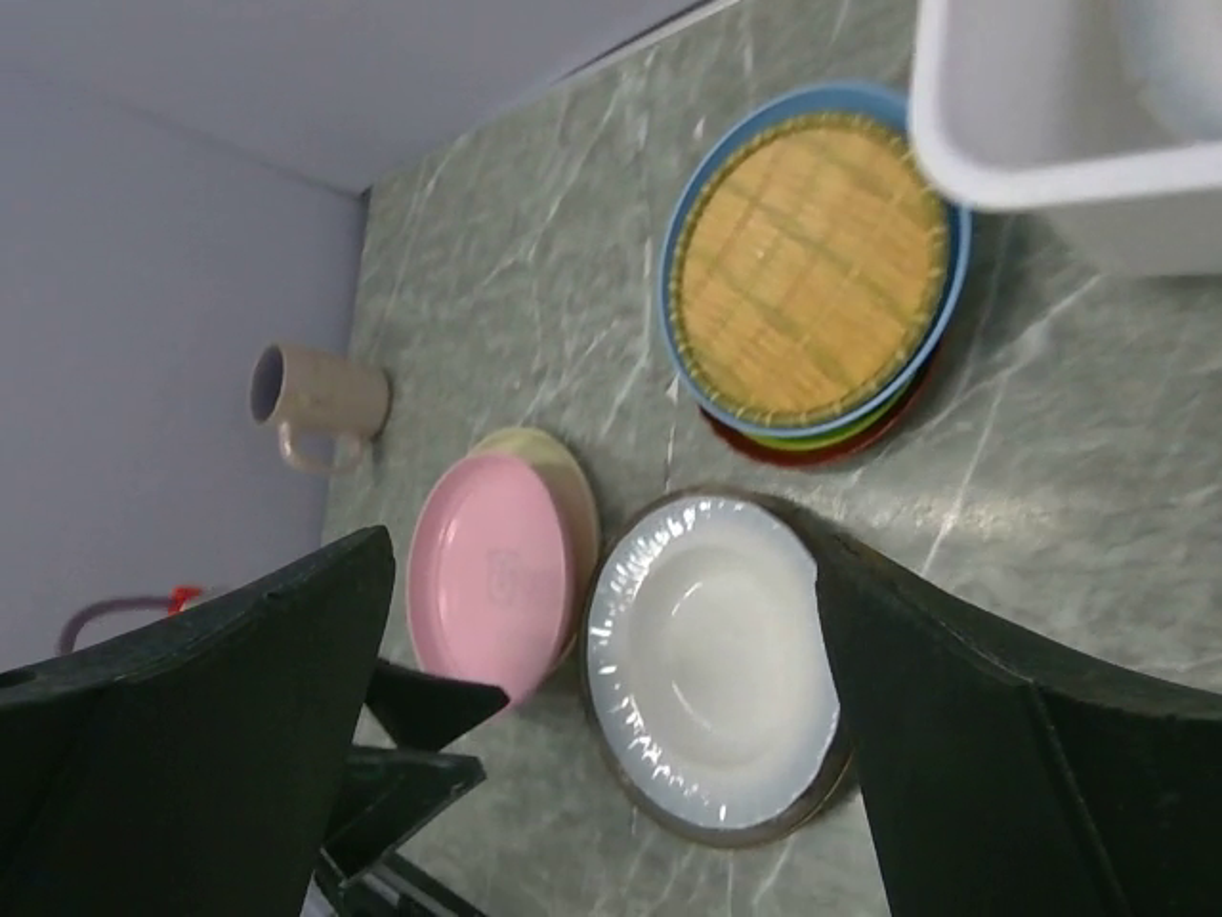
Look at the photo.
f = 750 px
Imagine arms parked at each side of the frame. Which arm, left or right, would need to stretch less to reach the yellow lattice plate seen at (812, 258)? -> right
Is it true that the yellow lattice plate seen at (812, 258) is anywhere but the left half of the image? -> yes
